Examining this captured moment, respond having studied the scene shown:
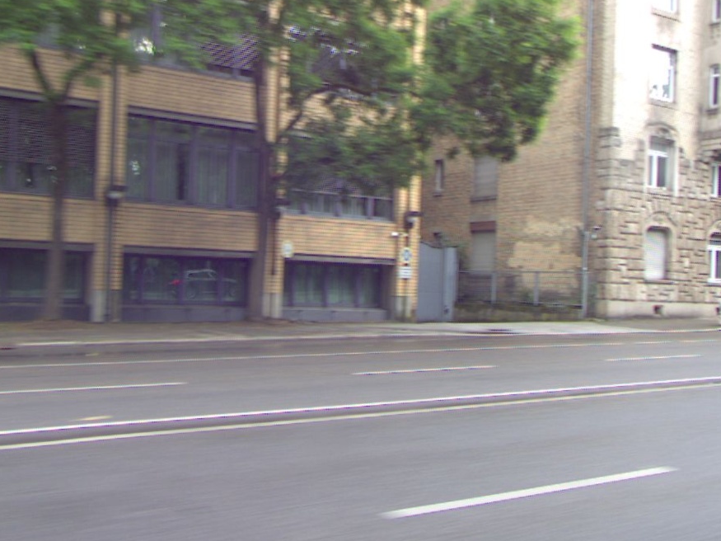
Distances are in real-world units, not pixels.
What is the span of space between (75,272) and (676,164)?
23.5 metres

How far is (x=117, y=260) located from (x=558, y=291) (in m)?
17.3

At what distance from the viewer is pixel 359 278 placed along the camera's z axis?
31766 mm

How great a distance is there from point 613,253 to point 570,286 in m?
1.94

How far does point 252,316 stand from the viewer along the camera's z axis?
22.4m

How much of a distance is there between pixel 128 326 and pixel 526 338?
9.39m

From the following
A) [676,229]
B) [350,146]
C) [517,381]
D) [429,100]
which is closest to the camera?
[517,381]

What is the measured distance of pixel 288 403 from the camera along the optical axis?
28.7 ft

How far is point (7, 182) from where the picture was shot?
75.2ft

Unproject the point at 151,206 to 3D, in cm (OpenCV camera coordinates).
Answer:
(-673, -197, 2544)

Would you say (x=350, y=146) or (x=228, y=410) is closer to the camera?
(x=228, y=410)

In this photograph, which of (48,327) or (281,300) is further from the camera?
(281,300)

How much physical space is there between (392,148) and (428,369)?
9575 mm

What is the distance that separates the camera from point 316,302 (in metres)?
29.7

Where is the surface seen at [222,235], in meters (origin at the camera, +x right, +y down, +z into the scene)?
(-4.69, -1.12, 26.93)

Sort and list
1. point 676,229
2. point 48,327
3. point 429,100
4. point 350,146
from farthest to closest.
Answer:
1. point 676,229
2. point 350,146
3. point 429,100
4. point 48,327

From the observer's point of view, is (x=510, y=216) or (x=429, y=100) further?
(x=510, y=216)

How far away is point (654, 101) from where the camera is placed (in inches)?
1297

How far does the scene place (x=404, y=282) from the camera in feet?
104

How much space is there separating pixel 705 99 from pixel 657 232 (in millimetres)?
5636

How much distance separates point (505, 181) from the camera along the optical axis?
35236mm

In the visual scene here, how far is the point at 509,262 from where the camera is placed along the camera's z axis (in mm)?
34986

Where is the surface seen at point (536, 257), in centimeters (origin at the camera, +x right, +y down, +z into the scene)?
(695, -49, 3380)
